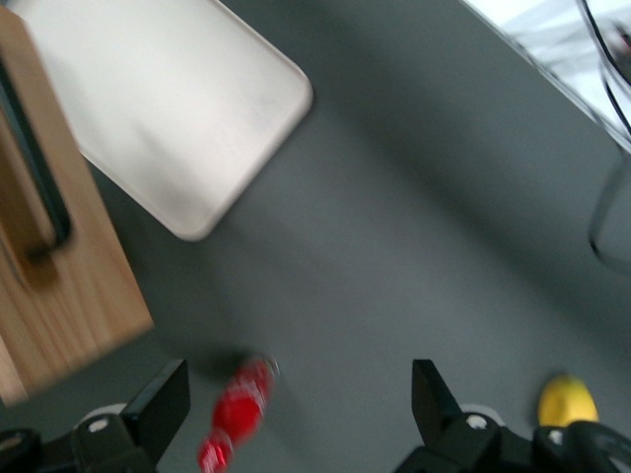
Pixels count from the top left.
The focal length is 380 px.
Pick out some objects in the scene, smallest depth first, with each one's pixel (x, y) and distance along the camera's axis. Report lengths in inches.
1. red soda bottle: [238, 413]; 15.6 in
2. yellow lemon: [565, 400]; 18.2 in
3. white tray: [180, 103]; 19.9 in

